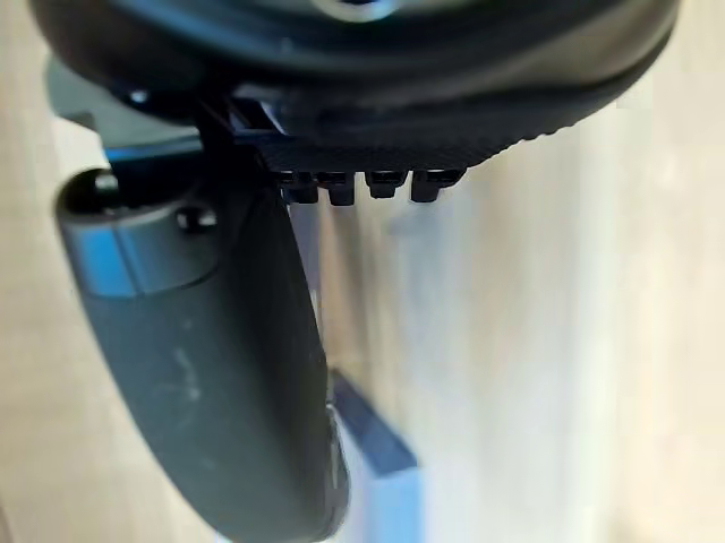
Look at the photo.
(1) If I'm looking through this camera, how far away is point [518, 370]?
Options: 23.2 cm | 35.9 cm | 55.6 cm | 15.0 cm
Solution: 15.0 cm
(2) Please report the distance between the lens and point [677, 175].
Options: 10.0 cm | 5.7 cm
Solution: 10.0 cm
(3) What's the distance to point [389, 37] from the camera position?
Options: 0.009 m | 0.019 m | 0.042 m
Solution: 0.042 m
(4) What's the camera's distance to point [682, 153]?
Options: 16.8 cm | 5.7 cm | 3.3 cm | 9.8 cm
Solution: 9.8 cm
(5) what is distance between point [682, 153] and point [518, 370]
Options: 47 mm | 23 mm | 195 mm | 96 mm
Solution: 96 mm
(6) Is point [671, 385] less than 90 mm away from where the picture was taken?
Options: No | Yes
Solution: No
